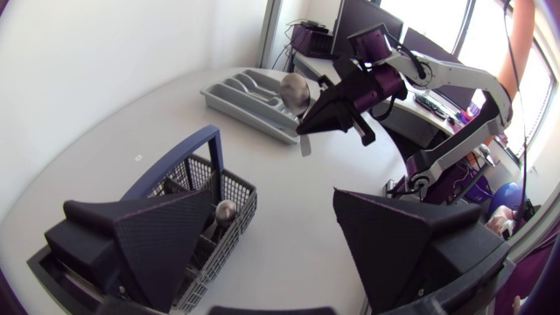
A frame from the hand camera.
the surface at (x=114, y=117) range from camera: 0.519 metres
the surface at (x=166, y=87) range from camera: 0.705 metres
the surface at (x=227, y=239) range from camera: 0.249 metres
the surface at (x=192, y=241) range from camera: 0.080 metres
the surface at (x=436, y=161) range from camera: 0.330 metres
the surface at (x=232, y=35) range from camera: 0.994 metres
